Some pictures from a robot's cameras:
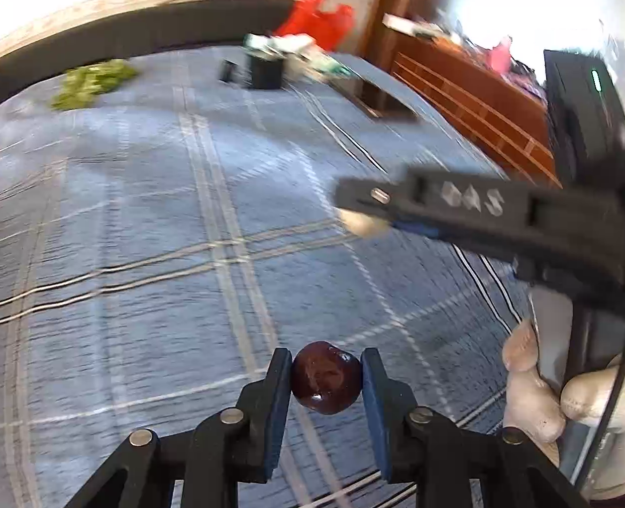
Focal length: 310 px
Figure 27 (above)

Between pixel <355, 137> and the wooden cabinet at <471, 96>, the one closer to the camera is pixel <355, 137>.
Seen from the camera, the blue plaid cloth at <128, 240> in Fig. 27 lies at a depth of 7.0 inches.
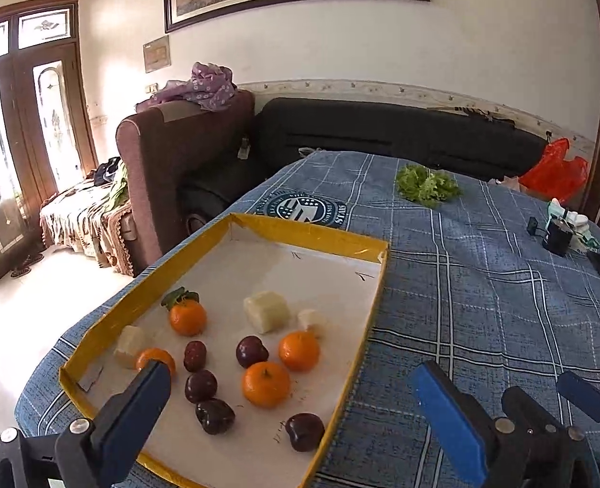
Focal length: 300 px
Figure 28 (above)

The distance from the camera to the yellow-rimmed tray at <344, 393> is 7.0 inches.
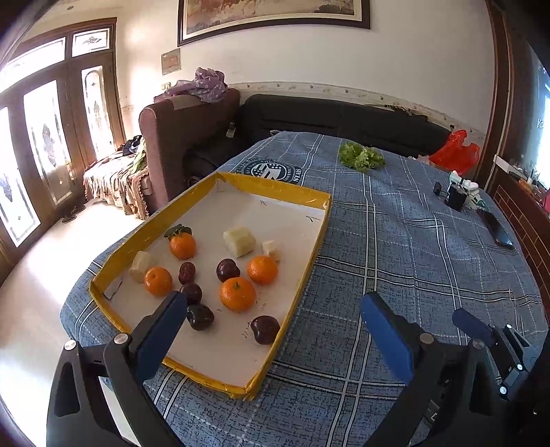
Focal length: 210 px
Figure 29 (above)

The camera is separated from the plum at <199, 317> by 7.2 inches.
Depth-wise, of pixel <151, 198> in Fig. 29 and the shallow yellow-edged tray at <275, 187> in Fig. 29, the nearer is the shallow yellow-edged tray at <275, 187> in Fig. 29.
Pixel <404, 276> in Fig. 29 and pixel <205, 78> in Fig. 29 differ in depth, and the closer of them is pixel <404, 276> in Fig. 29.
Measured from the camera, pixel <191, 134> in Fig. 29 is 50.6 inches away.
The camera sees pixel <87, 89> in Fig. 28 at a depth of 88.5 inches.
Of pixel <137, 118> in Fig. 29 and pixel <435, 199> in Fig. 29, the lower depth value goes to pixel <435, 199> in Fig. 29.
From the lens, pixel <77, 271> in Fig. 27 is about 6.1 inches away.
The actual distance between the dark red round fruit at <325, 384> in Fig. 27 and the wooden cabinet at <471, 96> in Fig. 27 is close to 41.5 inches.
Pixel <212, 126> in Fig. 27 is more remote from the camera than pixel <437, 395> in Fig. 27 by 4.9 inches.
